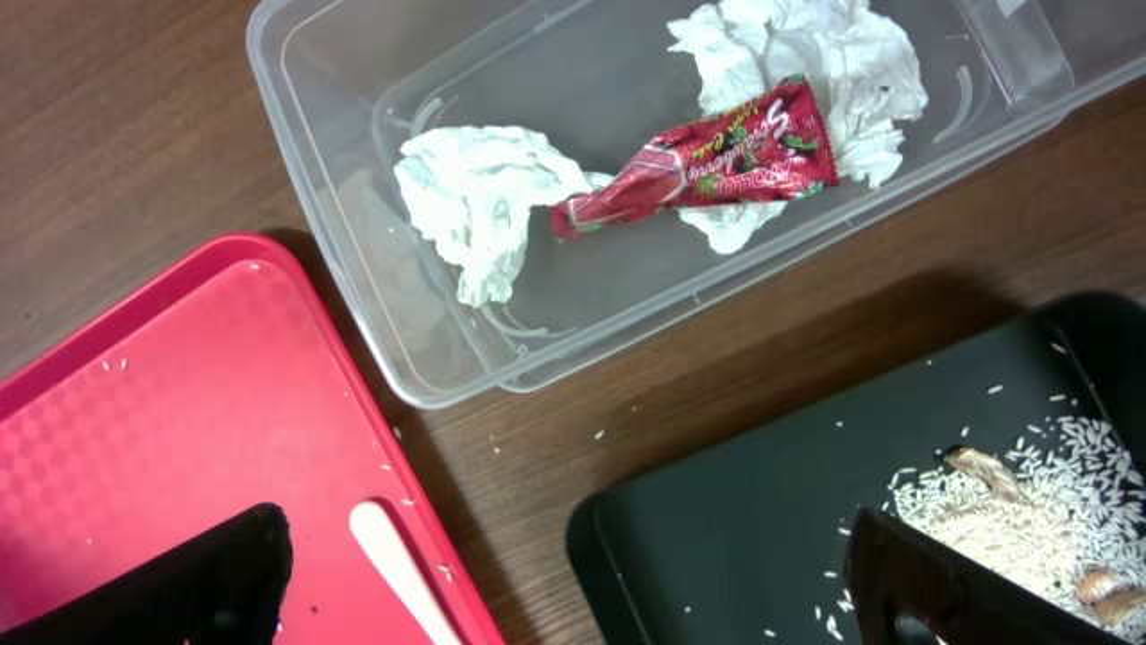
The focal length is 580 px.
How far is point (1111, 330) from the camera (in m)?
0.26
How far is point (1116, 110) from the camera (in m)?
0.28
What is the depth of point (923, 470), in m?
0.28
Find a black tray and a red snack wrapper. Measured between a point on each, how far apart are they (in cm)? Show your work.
Black tray: at (706, 545), depth ≈ 29.9 cm
Red snack wrapper: at (749, 154), depth ≈ 27.0 cm
Gap across the image ≈ 19.4 cm
Depth gap = 29.9 - 27.0 = 2.9 cm
Straight-line distance = √(gap across the image² + depth gap²) = √(19.4² + 2.9²) = 19.6 cm
